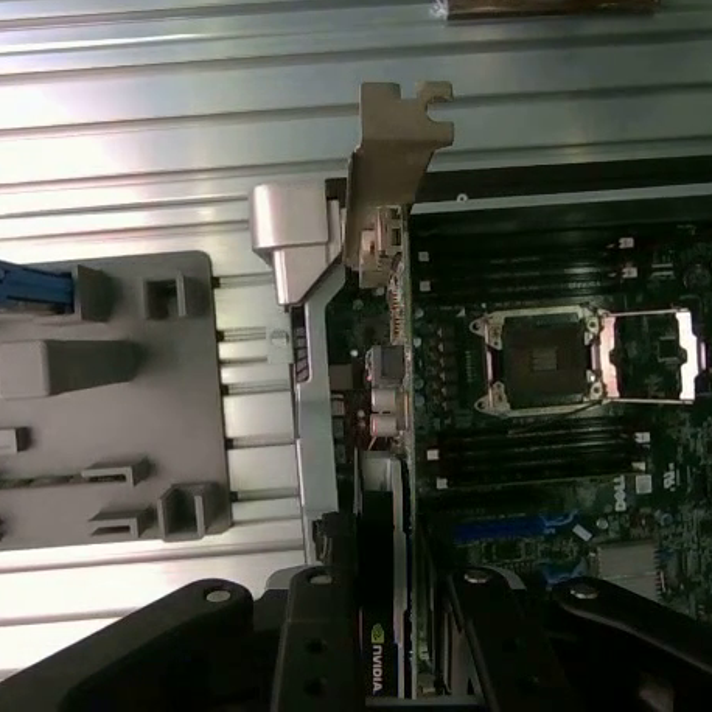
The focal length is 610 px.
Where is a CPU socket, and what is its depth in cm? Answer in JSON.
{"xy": [549, 355], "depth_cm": 43.5}
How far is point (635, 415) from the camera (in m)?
0.438
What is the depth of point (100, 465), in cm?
43.4
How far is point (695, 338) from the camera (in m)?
0.385
